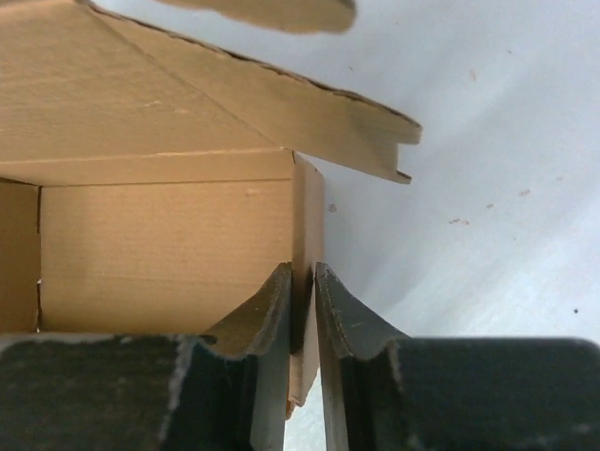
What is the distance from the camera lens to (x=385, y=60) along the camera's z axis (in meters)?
0.18

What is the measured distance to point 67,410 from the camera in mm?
32

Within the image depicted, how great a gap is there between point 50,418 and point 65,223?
0.741 feet

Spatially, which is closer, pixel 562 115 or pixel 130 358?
pixel 130 358

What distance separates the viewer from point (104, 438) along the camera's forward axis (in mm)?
31

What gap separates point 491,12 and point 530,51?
25 millimetres

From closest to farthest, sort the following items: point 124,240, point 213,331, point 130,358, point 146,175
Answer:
point 130,358
point 213,331
point 146,175
point 124,240

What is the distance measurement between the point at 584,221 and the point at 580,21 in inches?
3.43

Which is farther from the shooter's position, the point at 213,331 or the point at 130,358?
the point at 213,331

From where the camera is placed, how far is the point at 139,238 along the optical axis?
0.21 m

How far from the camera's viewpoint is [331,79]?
0.623ft

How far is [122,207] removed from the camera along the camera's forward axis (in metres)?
0.21

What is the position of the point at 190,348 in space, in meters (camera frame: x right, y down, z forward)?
(-0.010, 0.012, 0.036)

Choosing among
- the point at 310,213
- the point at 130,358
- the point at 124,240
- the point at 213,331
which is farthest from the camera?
the point at 124,240

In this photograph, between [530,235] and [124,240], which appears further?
[124,240]

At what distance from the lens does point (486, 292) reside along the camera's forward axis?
17.1cm

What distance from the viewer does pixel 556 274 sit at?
0.16 m

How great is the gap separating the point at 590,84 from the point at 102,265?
0.858 ft

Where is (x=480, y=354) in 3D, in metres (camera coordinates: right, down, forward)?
(0.017, 0.012, 0.034)

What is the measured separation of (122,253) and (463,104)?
19.6 centimetres

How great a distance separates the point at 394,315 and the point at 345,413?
0.13m

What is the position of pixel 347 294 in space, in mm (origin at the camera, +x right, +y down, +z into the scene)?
(14, 20, 109)

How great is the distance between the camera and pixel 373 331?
8.2 cm
